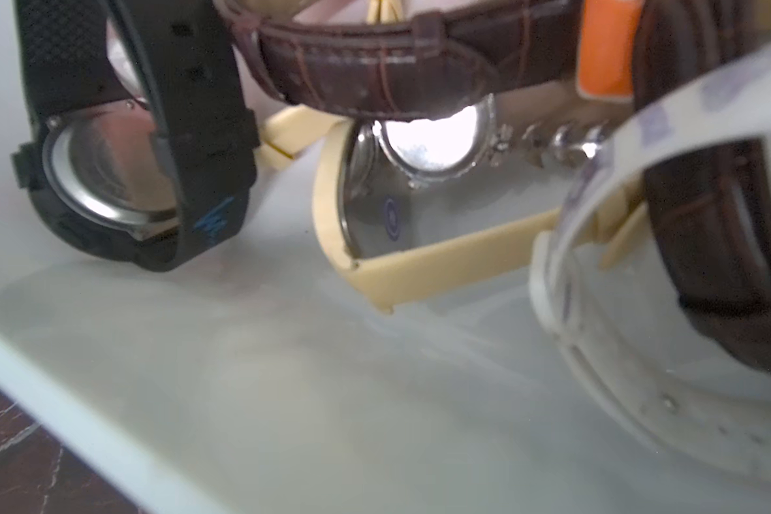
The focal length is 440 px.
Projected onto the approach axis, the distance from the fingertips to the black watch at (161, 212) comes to 1.6 inches.
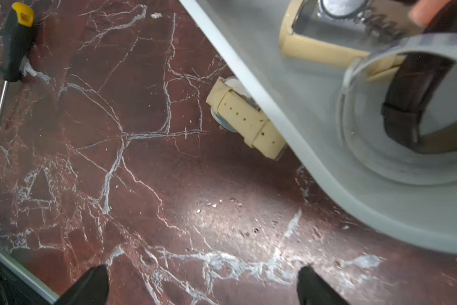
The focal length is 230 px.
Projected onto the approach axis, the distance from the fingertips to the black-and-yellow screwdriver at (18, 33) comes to 8.6 inches.
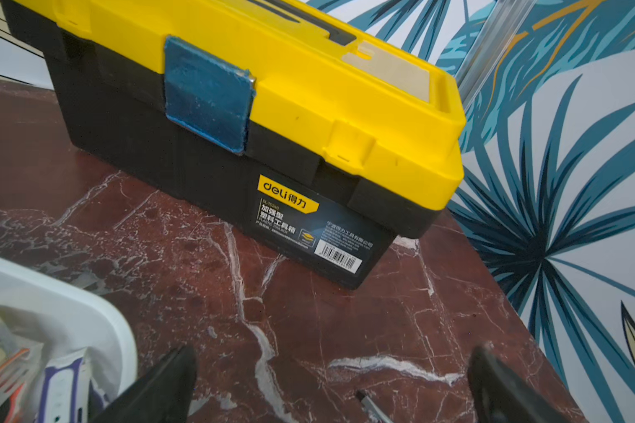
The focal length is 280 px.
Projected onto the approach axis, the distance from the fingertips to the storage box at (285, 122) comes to 5.0 inches.
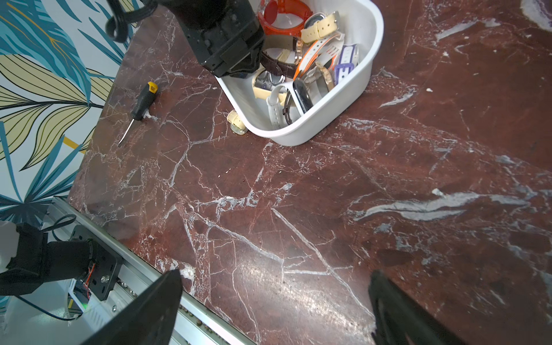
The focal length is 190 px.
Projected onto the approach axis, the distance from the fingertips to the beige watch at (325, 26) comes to 7.4 inches.
